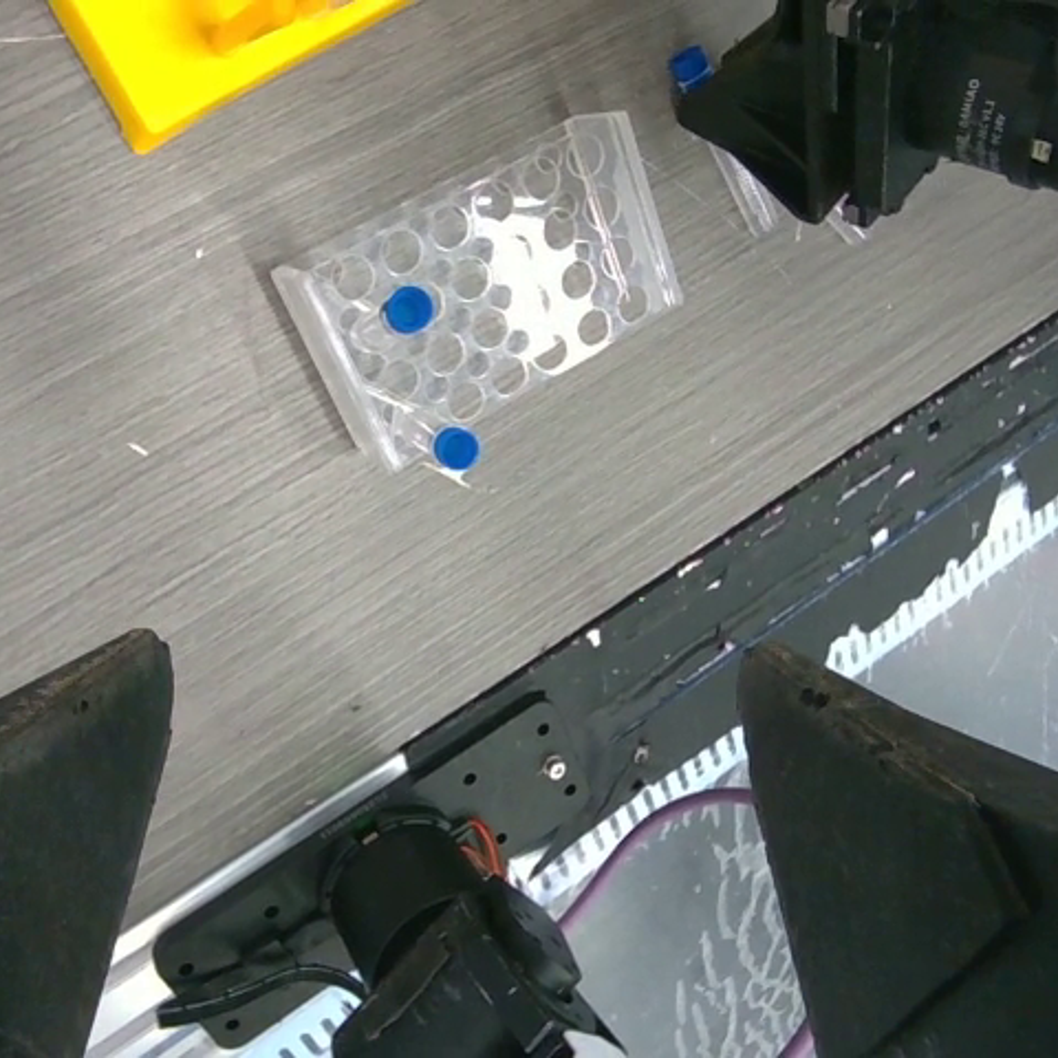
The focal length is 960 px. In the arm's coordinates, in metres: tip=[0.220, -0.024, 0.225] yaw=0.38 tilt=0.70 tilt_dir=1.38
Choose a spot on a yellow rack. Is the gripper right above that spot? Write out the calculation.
Yellow rack: at (177, 54)
Going straight down, the gripper lands at: (209, 422)
Gap right in the picture ≈ -0.003 m
Gap up in the picture ≈ 0.116 m
Picture right, in the arm's axes = (cos(yaw), sin(yaw)) = (cos(0.38), sin(0.38)) = (0.929, 0.371)
Picture up, in the arm's axes = (-sin(yaw), cos(yaw)) = (-0.371, 0.929)
Move = gap right × picture right + gap up × picture up = -0.003 × (0.929, 0.371) + 0.116 × (-0.371, 0.929) = (-0.046, 0.107) m
Target = tip + move = (0.220, -0.024) + (-0.046, 0.107) = (0.174, 0.083) m
Length of the move = √((-0.046)² + 0.107²) = 0.116 m
Lined up (within 0.02 m)? 0.116 ≥ 0.02, so no
